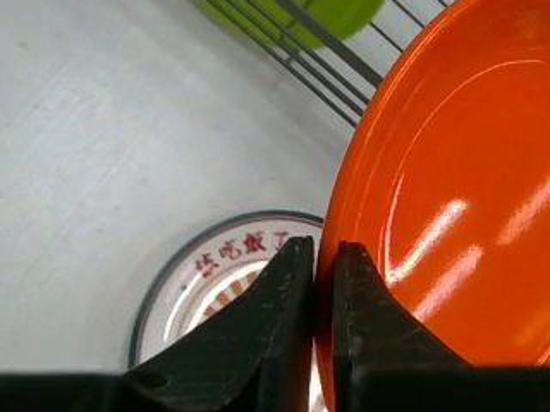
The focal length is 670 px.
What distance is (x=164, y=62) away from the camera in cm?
42.9

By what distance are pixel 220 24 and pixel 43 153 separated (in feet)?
0.463

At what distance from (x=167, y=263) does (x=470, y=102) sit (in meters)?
0.253

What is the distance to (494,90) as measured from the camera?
0.587 feet

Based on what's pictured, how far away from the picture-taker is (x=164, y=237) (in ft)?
1.335

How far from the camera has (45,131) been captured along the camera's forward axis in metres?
0.396

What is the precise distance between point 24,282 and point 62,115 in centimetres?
9.7

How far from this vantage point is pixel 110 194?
1.317 feet

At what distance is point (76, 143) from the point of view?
1.315 ft

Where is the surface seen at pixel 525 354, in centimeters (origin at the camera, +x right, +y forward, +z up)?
(7.7, 20.3, -4.6)

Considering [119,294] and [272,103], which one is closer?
[119,294]

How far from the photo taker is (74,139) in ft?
1.314

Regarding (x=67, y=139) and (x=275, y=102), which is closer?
(x=67, y=139)

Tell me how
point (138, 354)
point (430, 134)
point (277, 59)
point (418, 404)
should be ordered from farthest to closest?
point (277, 59) > point (138, 354) > point (430, 134) > point (418, 404)

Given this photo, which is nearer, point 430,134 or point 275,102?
point 430,134

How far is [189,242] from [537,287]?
235 millimetres

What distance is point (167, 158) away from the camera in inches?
16.43

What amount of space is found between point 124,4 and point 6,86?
89 mm

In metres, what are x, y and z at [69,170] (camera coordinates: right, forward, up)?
(-0.116, 0.397, 0.020)

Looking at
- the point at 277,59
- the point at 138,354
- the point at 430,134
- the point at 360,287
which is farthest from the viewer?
the point at 277,59

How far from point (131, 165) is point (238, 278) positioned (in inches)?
3.64

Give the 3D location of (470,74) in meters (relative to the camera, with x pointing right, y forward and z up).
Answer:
(0.051, 0.171, 0.035)

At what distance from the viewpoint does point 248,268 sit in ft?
1.357
